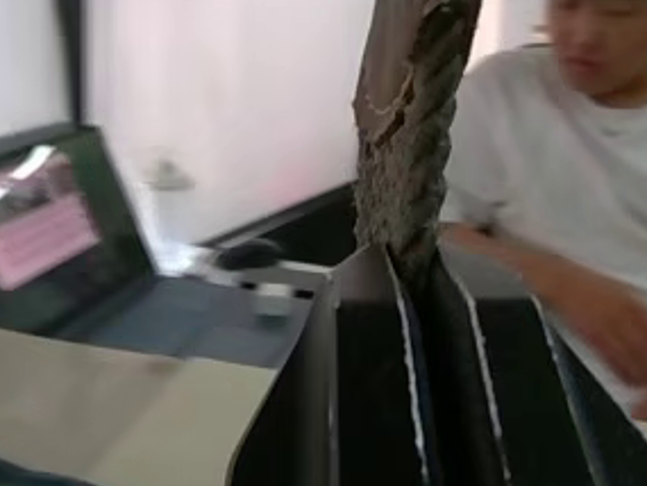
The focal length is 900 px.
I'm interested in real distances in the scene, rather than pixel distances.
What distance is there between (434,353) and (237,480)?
2.2 centimetres

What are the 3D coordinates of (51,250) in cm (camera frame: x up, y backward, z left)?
(-0.8, -105.8, 32.3)

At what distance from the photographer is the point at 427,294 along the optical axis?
0.283ft

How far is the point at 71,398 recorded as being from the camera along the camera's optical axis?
580mm

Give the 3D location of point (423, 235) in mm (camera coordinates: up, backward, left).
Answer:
(1, -87, -10)

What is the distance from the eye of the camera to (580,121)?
3.572 feet

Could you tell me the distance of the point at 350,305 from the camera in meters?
0.079

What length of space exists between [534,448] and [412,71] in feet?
0.126

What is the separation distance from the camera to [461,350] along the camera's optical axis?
0.245 ft

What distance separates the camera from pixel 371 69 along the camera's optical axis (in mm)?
99

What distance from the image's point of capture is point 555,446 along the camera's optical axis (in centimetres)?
6.5

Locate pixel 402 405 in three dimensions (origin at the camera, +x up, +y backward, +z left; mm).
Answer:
(-12, -68, -6)

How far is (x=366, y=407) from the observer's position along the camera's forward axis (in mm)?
68

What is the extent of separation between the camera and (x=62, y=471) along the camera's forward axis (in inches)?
19.65
